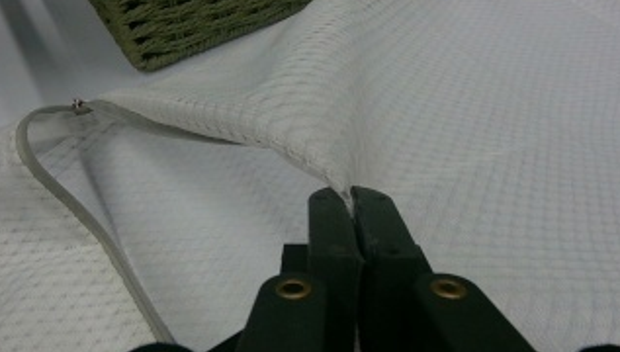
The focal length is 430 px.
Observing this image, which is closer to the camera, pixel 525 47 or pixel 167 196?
pixel 167 196

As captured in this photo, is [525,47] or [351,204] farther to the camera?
[525,47]

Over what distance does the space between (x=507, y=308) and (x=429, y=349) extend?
0.501 feet

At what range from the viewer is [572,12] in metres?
0.325

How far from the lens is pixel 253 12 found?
0.301 m

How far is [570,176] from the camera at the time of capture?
0.239 metres

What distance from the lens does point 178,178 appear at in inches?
9.21

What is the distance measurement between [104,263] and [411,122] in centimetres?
18.7

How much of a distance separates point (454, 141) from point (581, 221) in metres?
0.079

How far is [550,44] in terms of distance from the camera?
0.305 m

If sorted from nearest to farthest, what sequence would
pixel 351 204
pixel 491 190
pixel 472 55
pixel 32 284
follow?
pixel 351 204
pixel 32 284
pixel 491 190
pixel 472 55

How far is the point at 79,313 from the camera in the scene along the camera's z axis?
0.623 feet

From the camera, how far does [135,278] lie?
0.200 meters

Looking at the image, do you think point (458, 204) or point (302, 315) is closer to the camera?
point (302, 315)

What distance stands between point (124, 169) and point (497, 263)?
20.4 centimetres

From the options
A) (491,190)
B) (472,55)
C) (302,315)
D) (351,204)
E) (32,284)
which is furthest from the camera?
(472,55)

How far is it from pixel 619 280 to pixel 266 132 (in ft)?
0.603

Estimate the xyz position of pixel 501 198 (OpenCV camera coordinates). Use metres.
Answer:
(0.104, 0.012, 0.229)

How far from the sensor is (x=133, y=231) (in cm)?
21.4

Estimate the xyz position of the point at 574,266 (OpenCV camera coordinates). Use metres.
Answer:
(0.130, 0.045, 0.207)

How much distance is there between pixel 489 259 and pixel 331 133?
0.107 m

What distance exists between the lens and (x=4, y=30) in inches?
12.11

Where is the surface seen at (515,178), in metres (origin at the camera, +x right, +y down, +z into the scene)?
(0.115, 0.002, 0.237)
